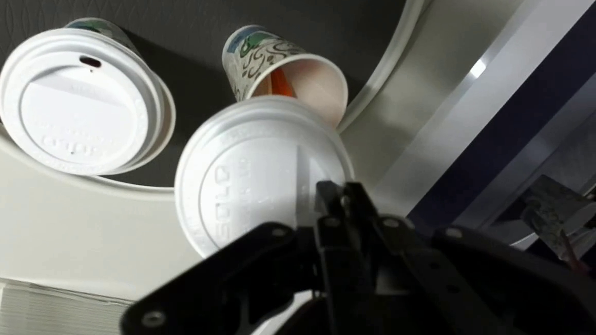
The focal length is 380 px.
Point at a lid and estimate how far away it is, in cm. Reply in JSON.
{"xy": [81, 103], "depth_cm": 21.6}
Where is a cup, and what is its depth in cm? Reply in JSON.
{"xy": [257, 52], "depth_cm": 29.5}
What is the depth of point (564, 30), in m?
0.403
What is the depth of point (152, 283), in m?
0.550
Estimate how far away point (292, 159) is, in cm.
17.8
